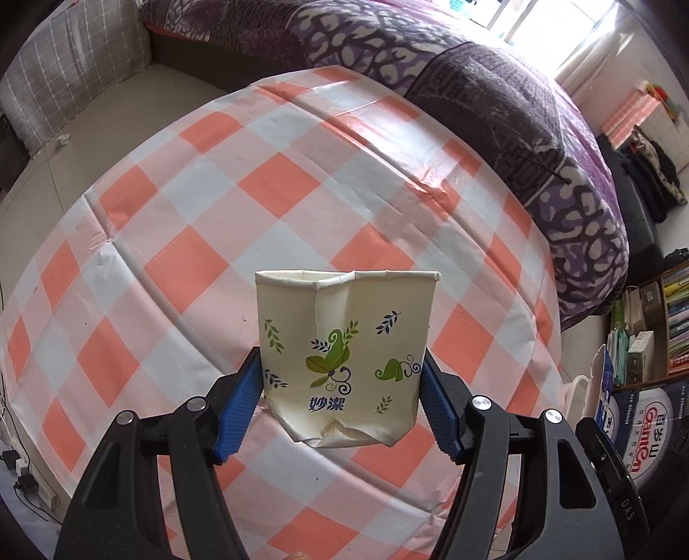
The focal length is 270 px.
Is the separation between pixel [526, 137] and the camera under 10 centimeters?
Nope.

From pixel [134, 395], how far is the paper cup @ [345, 358]? I need it in centimetres.
Roughly 17.9 centimeters.

Identify whichever of the paper cup @ [345, 358] and pixel [388, 495] lies farther from the camera.
Pixel [388, 495].

is the camera less than 16 centimeters away from pixel [406, 101]
Nope.

Is pixel [156, 169] nearer to the point the photo was taken from than pixel [293, 320]?
Nope.

Camera distance of pixel [134, 395]? I need it in centimetres.
Roughly 14.8 centimeters.

